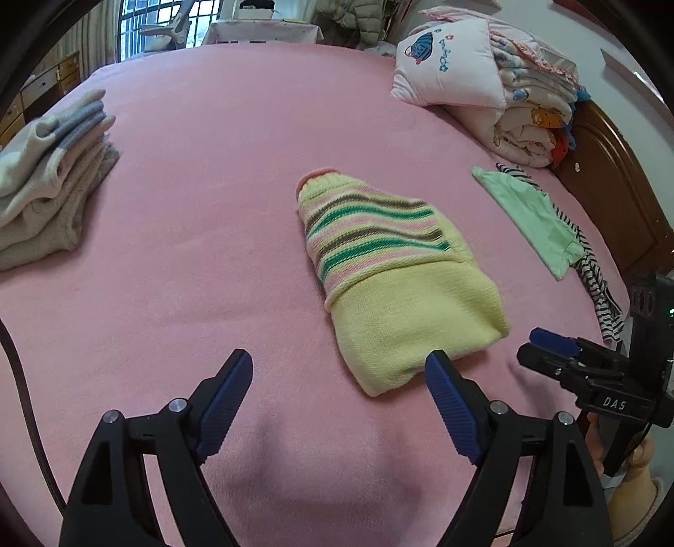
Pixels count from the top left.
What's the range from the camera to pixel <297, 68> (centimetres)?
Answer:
59.7 centimetres
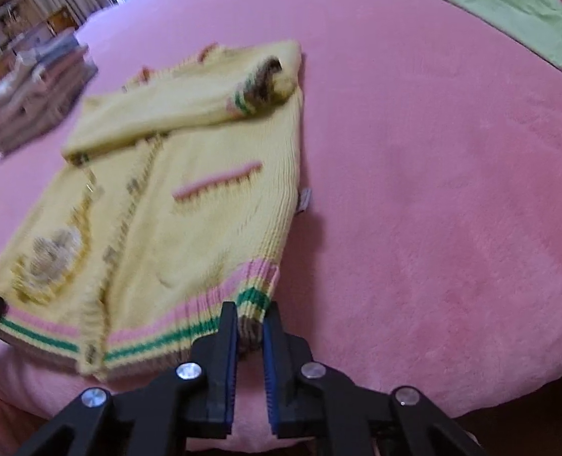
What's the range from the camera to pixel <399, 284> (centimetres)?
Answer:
15.8 centimetres
